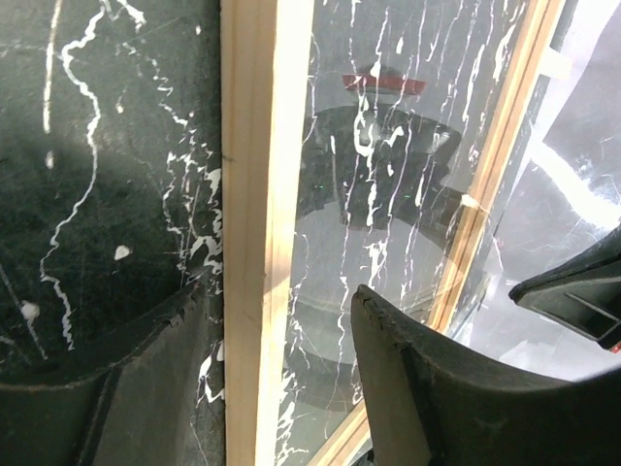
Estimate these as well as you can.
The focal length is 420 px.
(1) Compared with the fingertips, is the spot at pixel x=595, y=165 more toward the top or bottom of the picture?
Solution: The spot at pixel x=595, y=165 is closer to the top edge than the fingertips.
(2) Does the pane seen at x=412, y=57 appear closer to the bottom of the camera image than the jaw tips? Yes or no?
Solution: No.
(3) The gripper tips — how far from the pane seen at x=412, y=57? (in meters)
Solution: Estimated at 0.138 m.
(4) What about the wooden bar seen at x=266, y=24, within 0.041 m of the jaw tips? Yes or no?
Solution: no
